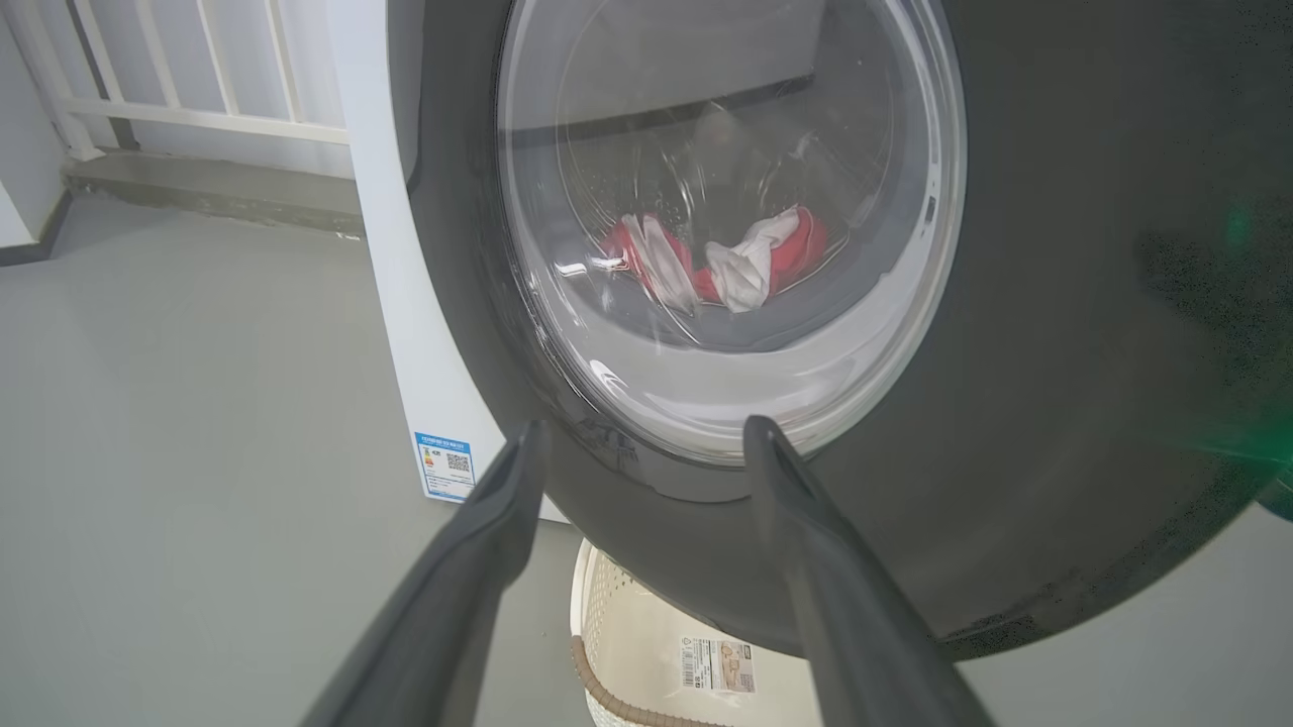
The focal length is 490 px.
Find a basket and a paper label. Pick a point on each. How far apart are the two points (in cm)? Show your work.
Basket: pixel (671, 674), depth ≈ 49.9 cm
Paper label: pixel (715, 659), depth ≈ 51.3 cm
Difference across the image ≈ 4.9 cm
Depth difference = 51.3 - 49.9 = 1.4 cm
Total distance = sqrt(difference across the image^2 + depth difference^2) = sqrt(4.9^2 + 1.4^2) = 5.1 cm
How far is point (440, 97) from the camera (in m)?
0.334
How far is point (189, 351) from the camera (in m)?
0.866
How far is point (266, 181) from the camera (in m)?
1.181
